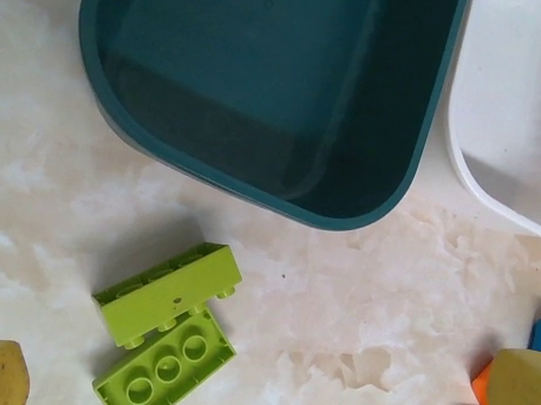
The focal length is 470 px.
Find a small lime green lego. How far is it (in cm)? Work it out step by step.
Pixel: (148, 301)
Endpoints: (107, 325), (234, 261)
Span in the image = sqrt((234 - 107)**2 + (325 - 261)**2) = 142 px
Real span ~ 6.3 cm
Depth = focal length * real span / span in the image = 470 * 6.3 / 142 = 20.9 cm
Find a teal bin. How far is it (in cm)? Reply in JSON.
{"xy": [266, 50], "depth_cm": 26.5}
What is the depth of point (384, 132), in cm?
25.0
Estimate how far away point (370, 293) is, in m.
0.29
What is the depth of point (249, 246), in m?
0.26
